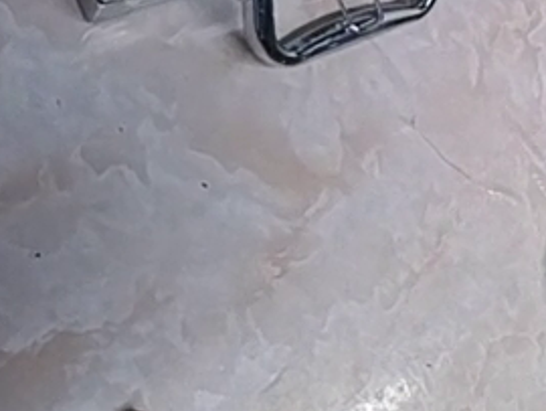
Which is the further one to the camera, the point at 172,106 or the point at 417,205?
the point at 417,205

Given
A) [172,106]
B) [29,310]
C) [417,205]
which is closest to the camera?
[29,310]

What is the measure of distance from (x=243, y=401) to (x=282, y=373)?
0.68 inches

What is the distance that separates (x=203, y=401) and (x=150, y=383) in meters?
0.02

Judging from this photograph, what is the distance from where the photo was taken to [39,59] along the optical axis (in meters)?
0.22

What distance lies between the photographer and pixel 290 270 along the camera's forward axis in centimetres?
25.2

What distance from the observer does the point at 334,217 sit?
26.5 centimetres

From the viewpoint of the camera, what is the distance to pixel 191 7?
25.6cm

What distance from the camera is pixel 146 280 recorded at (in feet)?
0.74

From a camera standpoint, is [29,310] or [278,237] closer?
[29,310]

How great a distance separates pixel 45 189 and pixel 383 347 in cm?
13.5

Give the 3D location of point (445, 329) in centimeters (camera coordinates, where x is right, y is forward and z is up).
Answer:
(6.9, 27.8, -4.9)

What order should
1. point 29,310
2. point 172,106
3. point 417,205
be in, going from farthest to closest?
point 417,205 > point 172,106 > point 29,310

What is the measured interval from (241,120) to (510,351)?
0.498ft

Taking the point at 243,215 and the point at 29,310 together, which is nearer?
the point at 29,310

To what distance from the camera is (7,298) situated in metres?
0.20

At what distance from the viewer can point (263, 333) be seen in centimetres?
24.2

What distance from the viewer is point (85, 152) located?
22.6 cm

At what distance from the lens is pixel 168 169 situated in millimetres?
238

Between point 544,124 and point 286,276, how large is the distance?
16.6cm

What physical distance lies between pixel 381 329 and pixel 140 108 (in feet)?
0.39

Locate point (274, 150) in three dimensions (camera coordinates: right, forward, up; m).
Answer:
(0.000, 0.259, 0.020)

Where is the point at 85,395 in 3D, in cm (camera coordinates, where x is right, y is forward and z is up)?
(-5.5, 21.0, -5.9)
